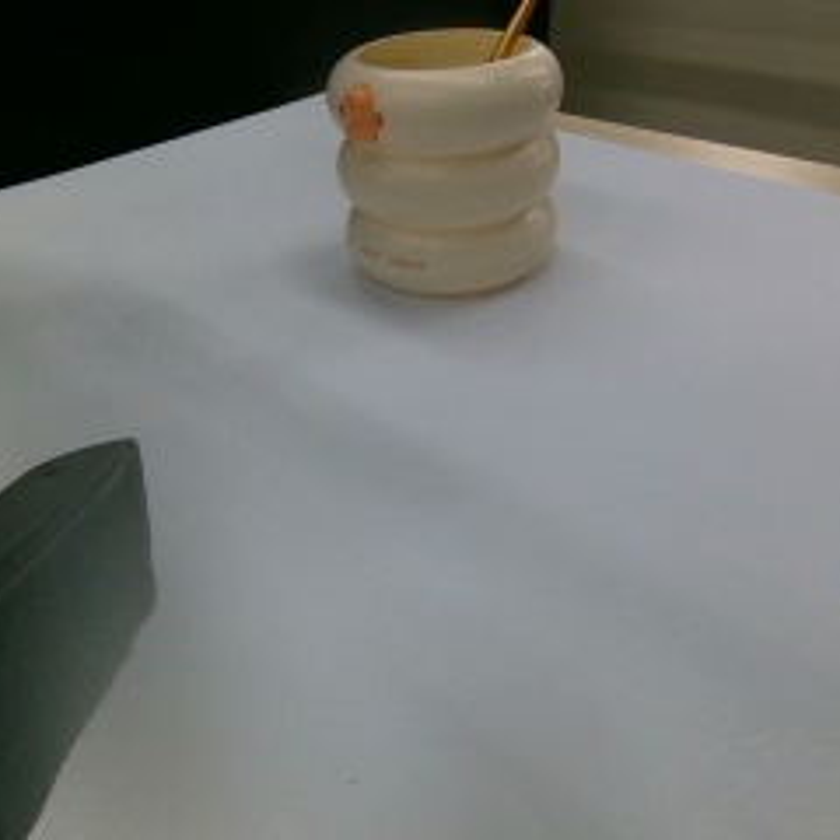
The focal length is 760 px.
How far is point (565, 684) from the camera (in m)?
0.190
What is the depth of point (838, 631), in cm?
19.6
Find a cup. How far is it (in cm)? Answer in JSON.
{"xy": [442, 113], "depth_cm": 29.7}
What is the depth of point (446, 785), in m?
0.172
